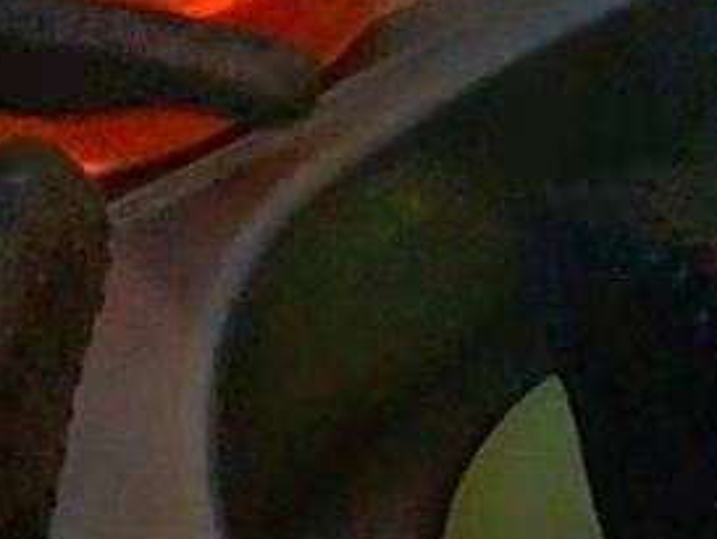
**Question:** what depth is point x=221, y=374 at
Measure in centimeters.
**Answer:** 18.9

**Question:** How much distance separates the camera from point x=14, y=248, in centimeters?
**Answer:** 7.9

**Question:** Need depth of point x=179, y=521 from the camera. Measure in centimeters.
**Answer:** 16.5

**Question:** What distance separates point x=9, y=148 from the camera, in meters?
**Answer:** 0.092

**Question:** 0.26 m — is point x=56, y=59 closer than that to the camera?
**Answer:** yes

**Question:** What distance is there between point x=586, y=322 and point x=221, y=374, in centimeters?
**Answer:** 10.6

